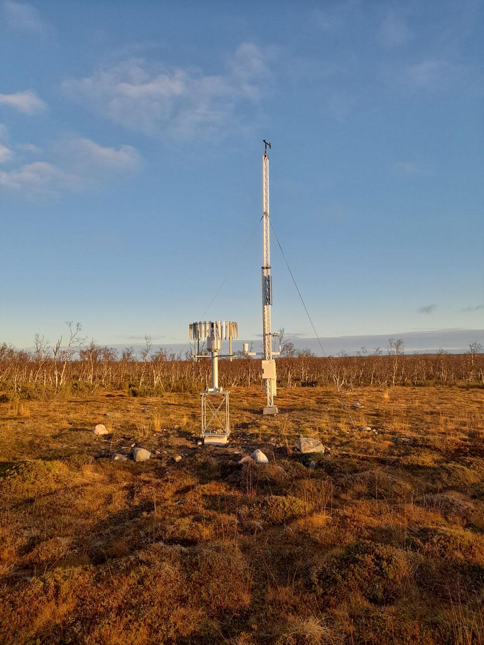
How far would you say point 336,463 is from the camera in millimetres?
11148

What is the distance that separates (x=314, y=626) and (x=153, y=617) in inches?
78.3

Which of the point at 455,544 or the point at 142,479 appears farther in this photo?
the point at 142,479

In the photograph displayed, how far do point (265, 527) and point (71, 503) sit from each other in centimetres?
432

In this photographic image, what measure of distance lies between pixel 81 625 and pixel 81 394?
26964 millimetres

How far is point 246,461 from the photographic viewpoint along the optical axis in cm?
1140

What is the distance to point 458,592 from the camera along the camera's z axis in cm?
538

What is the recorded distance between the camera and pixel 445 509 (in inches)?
319

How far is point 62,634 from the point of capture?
459 cm

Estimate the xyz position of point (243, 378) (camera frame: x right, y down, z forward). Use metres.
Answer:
(0.16, 7.51, 51.94)

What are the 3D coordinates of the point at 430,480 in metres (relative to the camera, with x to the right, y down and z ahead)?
(4.88, 4.09, 9.96)

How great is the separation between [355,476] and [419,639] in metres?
5.68

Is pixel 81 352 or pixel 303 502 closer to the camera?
pixel 303 502

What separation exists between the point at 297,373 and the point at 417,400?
109 feet

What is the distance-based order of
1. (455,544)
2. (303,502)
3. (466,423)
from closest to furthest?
(455,544) → (303,502) → (466,423)

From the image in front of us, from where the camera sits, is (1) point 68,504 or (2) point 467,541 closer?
(2) point 467,541

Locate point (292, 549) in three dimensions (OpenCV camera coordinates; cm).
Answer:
(86, 385, 652)

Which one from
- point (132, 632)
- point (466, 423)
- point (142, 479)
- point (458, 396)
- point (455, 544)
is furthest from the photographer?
point (458, 396)

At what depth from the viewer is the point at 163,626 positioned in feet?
15.4

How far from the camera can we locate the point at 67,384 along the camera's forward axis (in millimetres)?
31031

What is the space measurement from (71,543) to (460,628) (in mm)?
6061

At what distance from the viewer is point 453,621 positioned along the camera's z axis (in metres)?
4.56

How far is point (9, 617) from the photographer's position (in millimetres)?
4742
